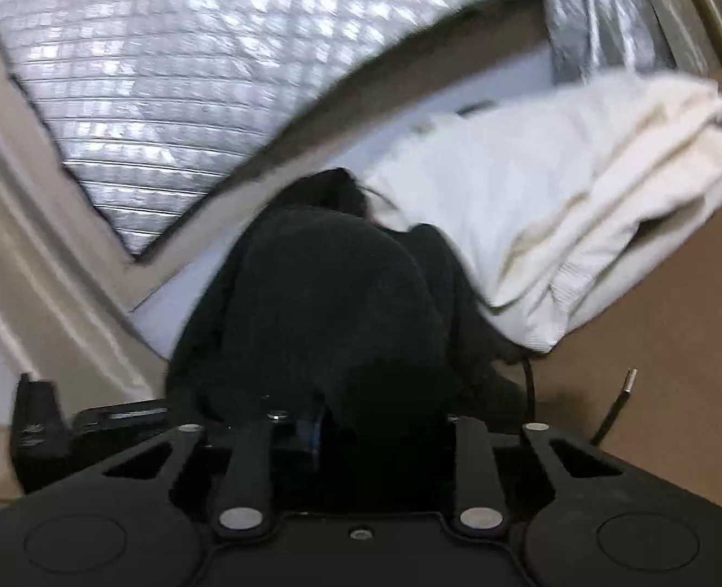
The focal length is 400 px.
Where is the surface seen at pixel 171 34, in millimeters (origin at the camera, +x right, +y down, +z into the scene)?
(-443, -617, 759)

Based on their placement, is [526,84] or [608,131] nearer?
[608,131]

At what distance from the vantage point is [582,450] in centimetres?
7.6

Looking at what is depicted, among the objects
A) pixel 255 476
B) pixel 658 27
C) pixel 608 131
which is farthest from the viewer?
pixel 658 27

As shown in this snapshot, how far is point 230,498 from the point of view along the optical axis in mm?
63

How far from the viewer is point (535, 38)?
85.4 centimetres

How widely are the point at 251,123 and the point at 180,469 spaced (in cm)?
91.8

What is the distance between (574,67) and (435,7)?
1.279 ft

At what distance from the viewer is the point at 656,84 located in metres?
0.254

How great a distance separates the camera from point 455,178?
0.336 meters

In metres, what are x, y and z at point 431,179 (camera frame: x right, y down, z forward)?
(0.063, -0.102, 0.356)

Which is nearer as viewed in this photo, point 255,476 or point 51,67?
point 255,476

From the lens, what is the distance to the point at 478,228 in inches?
11.65

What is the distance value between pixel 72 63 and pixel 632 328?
1255 mm

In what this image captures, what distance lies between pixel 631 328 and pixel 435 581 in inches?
11.54

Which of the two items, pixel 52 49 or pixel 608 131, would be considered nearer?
pixel 608 131

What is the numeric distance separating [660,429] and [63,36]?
53.52 inches

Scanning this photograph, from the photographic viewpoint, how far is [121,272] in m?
0.991

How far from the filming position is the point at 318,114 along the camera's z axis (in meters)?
0.911

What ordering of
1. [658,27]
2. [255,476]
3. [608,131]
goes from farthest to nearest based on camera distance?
[658,27]
[608,131]
[255,476]

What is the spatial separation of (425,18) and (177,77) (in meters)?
0.572

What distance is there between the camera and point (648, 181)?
0.240 m

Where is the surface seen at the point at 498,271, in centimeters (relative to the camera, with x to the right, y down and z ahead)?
(9.5, -1.6, 27.4)
